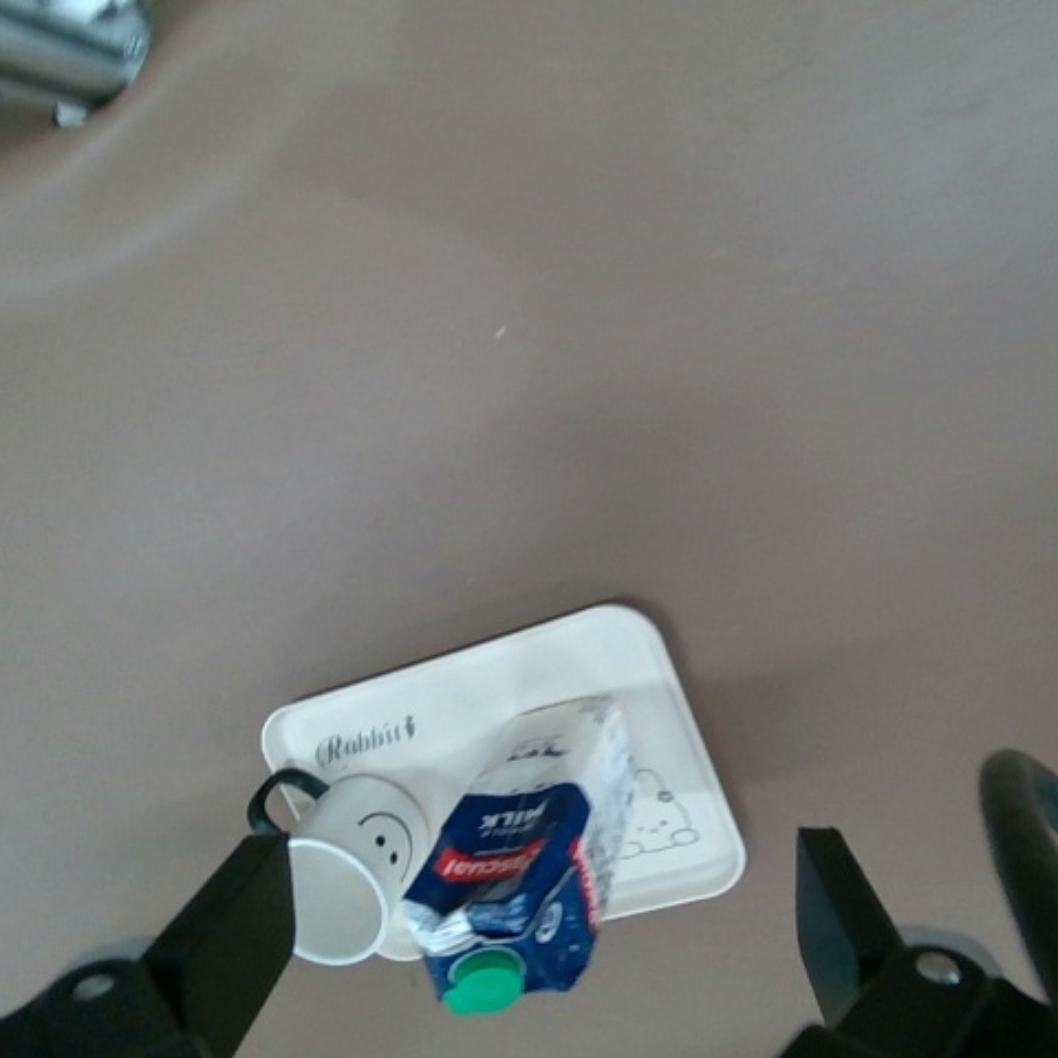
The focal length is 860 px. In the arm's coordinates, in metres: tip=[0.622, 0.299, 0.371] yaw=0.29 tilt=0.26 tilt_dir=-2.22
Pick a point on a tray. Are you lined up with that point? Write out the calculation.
Tray: pixel (532, 673)
Going straight down, the gripper lands at: (707, 470)
Error right in the image ≈ -0.111 m
Error up in the image ≈ -0.139 m
Image right, in the arm's axes = (cos(yaw), sin(yaw)) = (cos(0.29), sin(0.29)) = (0.958, 0.286)
Image up, in the arm's axes = (-sin(yaw), cos(yaw)) = (-0.286, 0.958)
Move = error right × image right + error up × image up = -0.111 × (0.958, 0.286) + (-0.139) × (-0.286, 0.958) = (-0.067, -0.165) m
Goal = tip + move = (0.622, 0.299) + (-0.067, -0.165) = (0.555, 0.134) m
Distance to move = √((-0.067)² + (-0.165)²) = 0.178 m
Lined up (within 0.02 m)? 0.178 ≥ 0.02, so no
